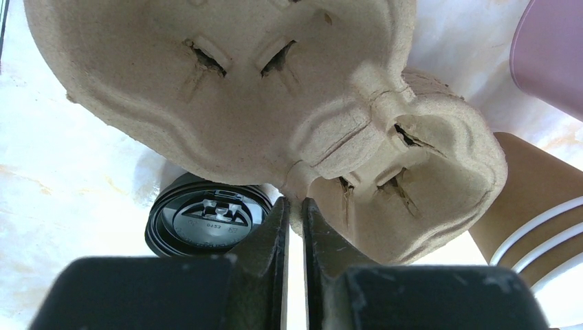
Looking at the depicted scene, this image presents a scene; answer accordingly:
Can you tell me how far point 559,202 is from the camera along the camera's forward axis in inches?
6.12

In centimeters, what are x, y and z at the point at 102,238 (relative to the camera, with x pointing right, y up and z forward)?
(-15.9, -6.0, 24.1)

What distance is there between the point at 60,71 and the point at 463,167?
184mm

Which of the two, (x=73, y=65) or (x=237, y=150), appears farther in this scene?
(x=237, y=150)

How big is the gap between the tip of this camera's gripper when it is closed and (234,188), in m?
0.070

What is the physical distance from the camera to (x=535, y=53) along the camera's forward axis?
0.176 m

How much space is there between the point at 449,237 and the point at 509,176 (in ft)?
0.195

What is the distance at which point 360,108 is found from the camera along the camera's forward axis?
0.127m

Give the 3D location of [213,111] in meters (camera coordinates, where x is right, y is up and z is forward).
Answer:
(-0.038, 0.025, 0.137)

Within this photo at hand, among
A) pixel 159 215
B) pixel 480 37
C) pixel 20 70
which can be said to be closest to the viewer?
pixel 20 70

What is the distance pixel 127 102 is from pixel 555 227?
0.677ft

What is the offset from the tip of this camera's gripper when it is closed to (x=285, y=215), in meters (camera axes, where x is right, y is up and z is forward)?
(-0.004, -0.002, -0.026)

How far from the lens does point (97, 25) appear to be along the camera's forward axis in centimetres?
10.7

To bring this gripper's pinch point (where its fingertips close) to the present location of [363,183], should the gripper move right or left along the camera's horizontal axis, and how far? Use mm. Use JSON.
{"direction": "right", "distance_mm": 45}

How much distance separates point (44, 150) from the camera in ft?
0.614

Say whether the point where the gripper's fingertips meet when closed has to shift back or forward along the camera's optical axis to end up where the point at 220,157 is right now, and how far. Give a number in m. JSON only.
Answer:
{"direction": "back", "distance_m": 0.019}

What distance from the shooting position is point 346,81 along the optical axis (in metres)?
0.126

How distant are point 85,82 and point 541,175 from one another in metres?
0.233

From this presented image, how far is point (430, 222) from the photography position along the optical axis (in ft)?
0.561

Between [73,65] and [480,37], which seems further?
[480,37]

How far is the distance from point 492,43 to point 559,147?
5.47 inches

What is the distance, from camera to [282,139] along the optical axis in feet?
0.442

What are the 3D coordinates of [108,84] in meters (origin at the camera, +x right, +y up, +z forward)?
(-0.069, 0.029, 0.107)

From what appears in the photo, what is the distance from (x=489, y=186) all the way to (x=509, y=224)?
34 mm

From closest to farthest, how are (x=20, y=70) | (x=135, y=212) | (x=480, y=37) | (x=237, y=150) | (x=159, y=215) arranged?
(x=237, y=150) < (x=20, y=70) < (x=480, y=37) < (x=159, y=215) < (x=135, y=212)

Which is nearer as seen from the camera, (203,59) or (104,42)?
(104,42)

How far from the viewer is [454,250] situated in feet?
1.074
